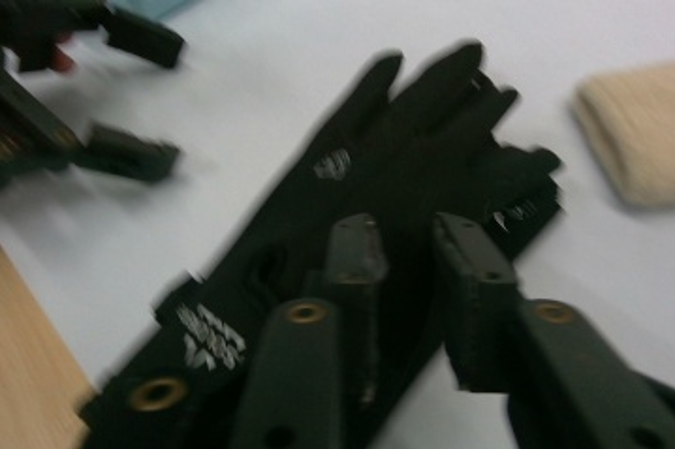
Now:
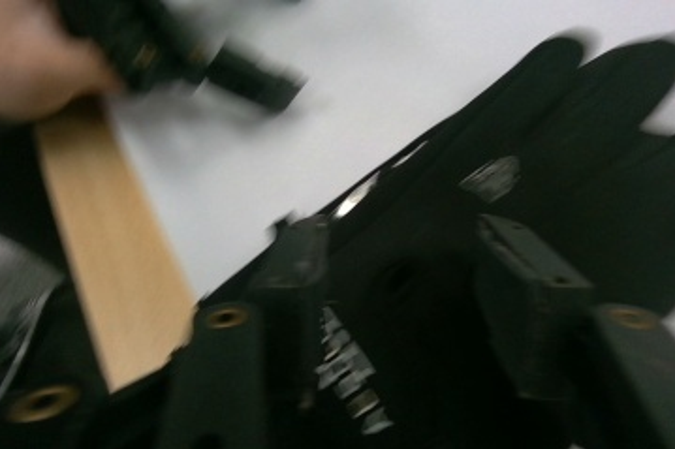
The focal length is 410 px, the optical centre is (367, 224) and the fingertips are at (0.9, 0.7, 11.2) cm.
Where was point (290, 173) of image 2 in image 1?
[181, 237]
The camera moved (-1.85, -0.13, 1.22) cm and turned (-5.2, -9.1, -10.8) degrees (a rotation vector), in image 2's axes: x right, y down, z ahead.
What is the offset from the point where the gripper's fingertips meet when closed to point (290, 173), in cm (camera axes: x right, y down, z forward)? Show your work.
In image 1: (181, 237)
Lens distortion: small
With the camera's turn undone = (181, 237) rotated by (5.2, 9.1, 10.8) degrees = (258, 173)
Disparity in x = 258 - 290 = -32 px
Pixels from centre = 258 - 367 = -109 px
Depth = (focal length · move right - pixels from centre · move ahead) / disparity = (410 · (-1.85) - (-109) · 1.22) / (-32) = (-758.5 - (-132.98)) / (-32) = -625.52 / (-32) = 19.5 cm
Right of the camera = (x - centre x) · depth / focal length = (290 - 367) · 19.5 / 410 = -3.7 cm
Down from the camera = (y - centre y) · depth / focal length = (173 - 224) · 19.5 / 410 = -2.4 cm
Offset = (right, down, depth) - fingertips = (-3.7, -2.4, 19.5) - (0.9, 0.7, 11.2) = (-4.6, -3.1, 8.3) cm
Between the fingers? no
